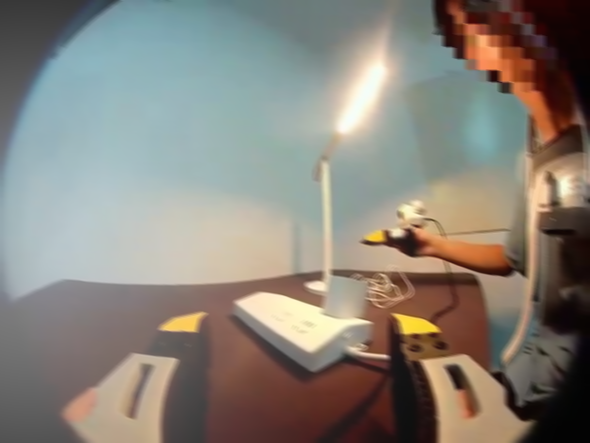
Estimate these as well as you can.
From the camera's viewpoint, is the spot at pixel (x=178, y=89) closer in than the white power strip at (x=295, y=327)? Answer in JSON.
{"answer": false}
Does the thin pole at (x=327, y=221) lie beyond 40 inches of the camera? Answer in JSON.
{"answer": false}
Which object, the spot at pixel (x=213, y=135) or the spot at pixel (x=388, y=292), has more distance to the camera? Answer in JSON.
{"answer": "spot at pixel (x=213, y=135)"}
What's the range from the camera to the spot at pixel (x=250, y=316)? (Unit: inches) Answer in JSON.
{"answer_in": 10.3}
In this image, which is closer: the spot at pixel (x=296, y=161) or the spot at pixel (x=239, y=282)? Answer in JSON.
{"answer": "spot at pixel (x=239, y=282)"}
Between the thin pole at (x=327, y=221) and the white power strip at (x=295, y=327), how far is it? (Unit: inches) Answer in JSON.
{"answer_in": 15.7}
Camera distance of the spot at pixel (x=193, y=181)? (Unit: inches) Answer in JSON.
{"answer_in": 22.3}
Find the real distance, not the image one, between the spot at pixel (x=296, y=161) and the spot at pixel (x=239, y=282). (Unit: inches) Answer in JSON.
{"answer_in": 23.5}
